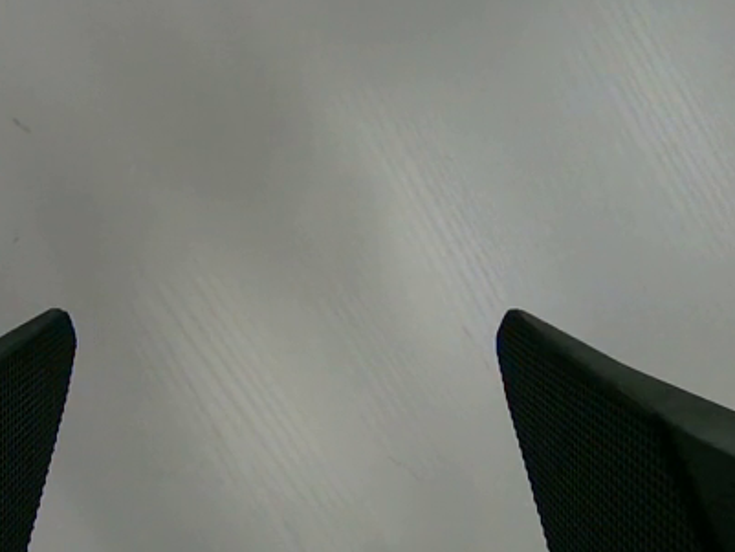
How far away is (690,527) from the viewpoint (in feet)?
0.280

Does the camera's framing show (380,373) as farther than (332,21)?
Yes

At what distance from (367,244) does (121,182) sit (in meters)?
0.122

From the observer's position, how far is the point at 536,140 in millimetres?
342

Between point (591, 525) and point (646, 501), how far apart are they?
20 mm

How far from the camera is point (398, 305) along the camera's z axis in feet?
1.160

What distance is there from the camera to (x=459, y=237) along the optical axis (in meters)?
0.349

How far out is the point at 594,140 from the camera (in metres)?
0.344

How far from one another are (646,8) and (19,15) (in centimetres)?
29.0

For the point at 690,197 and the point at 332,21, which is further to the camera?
the point at 690,197

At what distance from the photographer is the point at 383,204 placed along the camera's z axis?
0.344 m

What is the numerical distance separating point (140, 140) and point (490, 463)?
0.234 metres

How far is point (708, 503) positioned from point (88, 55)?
320 millimetres

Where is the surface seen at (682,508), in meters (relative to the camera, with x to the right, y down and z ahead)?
(0.036, 0.026, 0.087)

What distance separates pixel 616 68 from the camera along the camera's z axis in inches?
13.31

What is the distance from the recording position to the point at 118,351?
0.350 m

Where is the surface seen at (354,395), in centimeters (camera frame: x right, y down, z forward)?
(-0.7, 5.8, 36.1)

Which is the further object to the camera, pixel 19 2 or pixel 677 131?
pixel 677 131

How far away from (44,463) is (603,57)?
300mm

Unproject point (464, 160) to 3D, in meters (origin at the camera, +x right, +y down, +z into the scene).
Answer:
(0.045, -0.055, 0.342)

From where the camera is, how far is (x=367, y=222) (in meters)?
0.345
